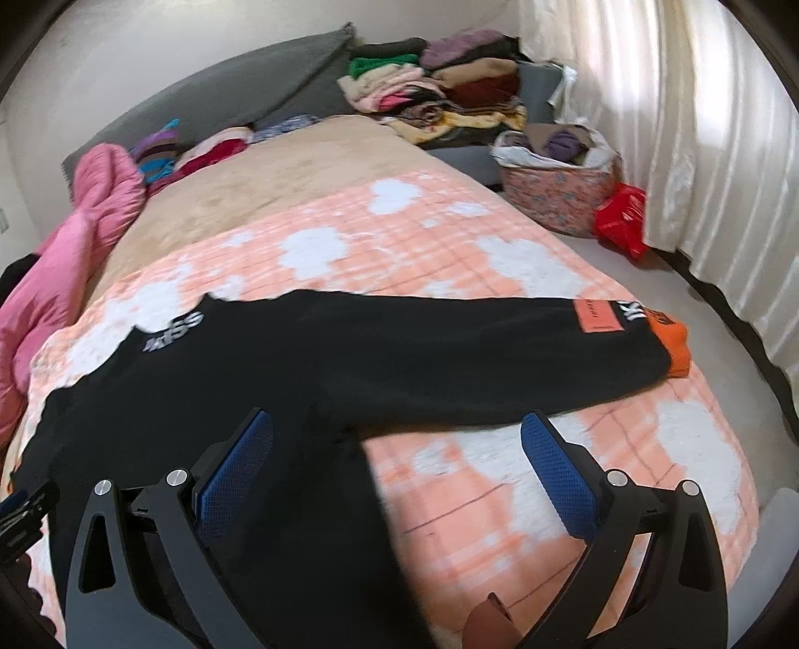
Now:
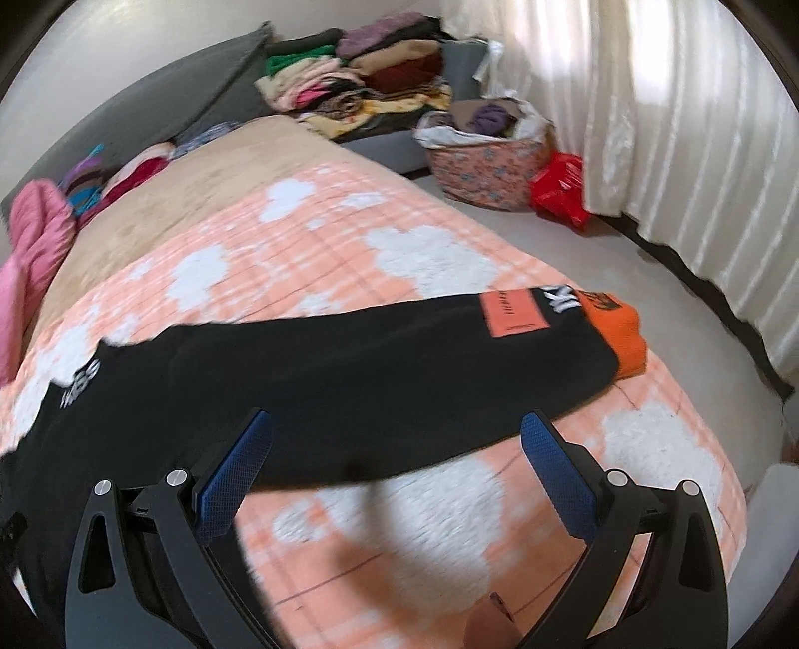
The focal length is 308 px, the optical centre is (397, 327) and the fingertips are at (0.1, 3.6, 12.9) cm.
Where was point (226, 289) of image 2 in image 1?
[349, 266]
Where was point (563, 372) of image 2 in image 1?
[632, 363]
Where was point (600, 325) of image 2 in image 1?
[659, 334]
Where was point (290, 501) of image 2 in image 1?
[428, 441]
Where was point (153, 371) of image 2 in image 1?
[275, 326]
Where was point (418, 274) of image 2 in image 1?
[523, 278]
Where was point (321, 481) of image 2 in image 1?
[456, 425]
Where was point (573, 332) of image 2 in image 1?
[640, 336]
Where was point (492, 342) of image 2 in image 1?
[582, 335]
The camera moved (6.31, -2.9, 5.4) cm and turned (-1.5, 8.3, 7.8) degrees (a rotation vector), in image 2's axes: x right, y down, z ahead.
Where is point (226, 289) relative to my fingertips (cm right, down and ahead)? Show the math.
Same point in image 1: (349, 266)
Lens distortion: too large to triangulate
Estimated depth: about 28.7 cm
Right of the camera: about -18.0 cm
Down from the camera: about -4.1 cm
From the fingertips = (right, down, depth) - fingertips = (-18.0, -4.1, 28.7) - (0.1, 3.6, 12.9) = (-18.1, -7.7, 15.8) cm
Between the fingers? no
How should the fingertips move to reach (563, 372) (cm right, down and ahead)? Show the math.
Same point in image 1: (632, 363)
Lens distortion: too large to triangulate
Estimated depth: about 17.2 cm
Right of the camera: about 10.5 cm
Down from the camera: about 2.8 cm
From the fingertips = (right, down, depth) - fingertips = (10.5, 2.8, 17.2) - (0.1, 3.6, 12.9) = (10.4, -0.8, 4.3) cm
Between the fingers? no
